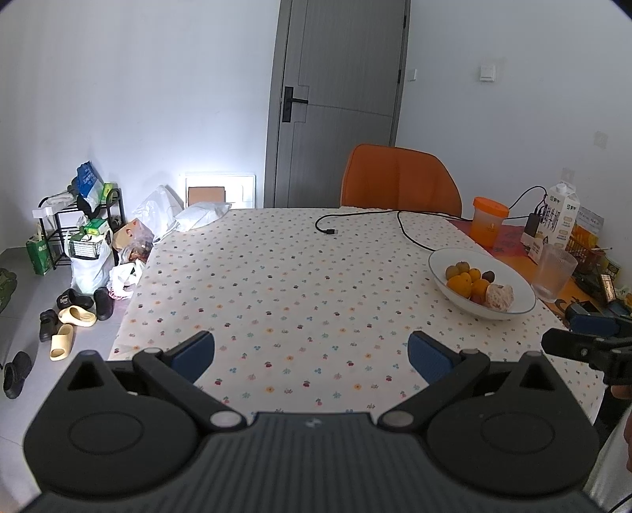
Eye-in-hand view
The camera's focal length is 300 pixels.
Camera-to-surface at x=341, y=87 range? About 1668 mm
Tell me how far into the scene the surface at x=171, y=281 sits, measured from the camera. About 411 mm
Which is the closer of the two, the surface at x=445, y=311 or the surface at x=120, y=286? The surface at x=445, y=311
